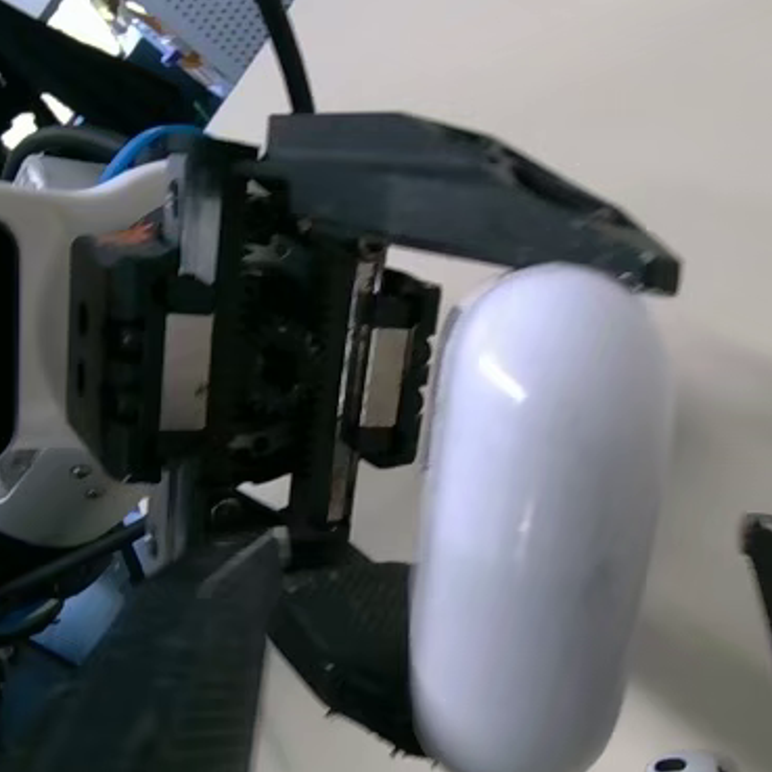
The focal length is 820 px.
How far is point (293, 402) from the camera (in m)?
0.15
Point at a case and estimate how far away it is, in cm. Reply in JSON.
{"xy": [540, 530], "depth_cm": 7.3}
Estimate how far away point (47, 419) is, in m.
0.15
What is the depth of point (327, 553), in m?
0.16
